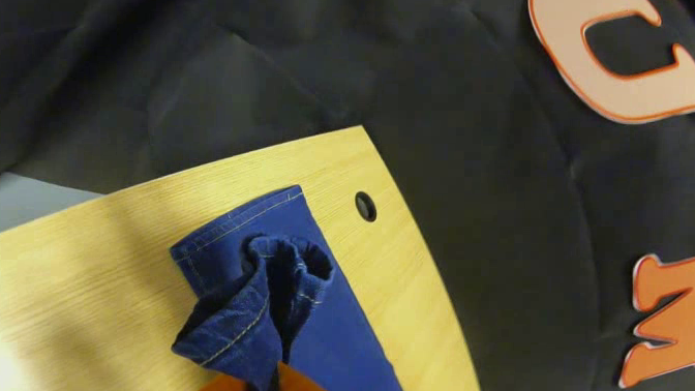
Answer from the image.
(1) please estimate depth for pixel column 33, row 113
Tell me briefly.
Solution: Pixel column 33, row 113 is at a depth of 47.1 cm.
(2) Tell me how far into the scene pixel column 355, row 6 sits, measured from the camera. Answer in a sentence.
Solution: In this image, the depth of pixel column 355, row 6 is roughly 57.3 cm.
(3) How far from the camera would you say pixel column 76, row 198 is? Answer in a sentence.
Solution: Pixel column 76, row 198 has a depth from the camera of 90.0 cm.
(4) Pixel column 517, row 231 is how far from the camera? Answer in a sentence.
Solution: Looking through the camera, pixel column 517, row 231 is about 65.4 cm away.
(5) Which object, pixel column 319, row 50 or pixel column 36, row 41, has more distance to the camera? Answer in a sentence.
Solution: Of the pair pixel column 319, row 50 and pixel column 36, row 41, the one farther out is pixel column 319, row 50.
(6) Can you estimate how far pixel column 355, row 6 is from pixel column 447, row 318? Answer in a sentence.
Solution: The direct distance between pixel column 447, row 318 and pixel column 355, row 6 works out to 80.3 cm.
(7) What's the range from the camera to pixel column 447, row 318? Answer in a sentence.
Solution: The estimated depth of pixel column 447, row 318 from the camera is 73.5 cm.
